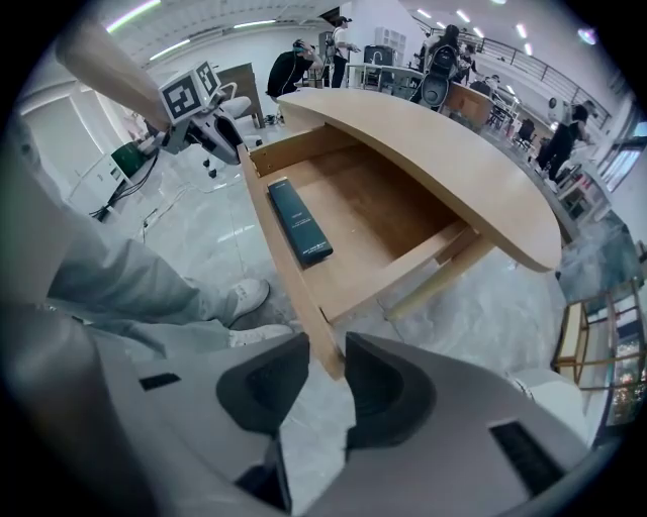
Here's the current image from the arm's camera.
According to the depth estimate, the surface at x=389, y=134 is 176 millimetres from the camera.
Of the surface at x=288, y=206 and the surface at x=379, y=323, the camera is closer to the surface at x=288, y=206.
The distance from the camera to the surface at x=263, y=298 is 498 millimetres.
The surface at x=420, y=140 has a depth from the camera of 174 millimetres.
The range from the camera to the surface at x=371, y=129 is 182 millimetres.
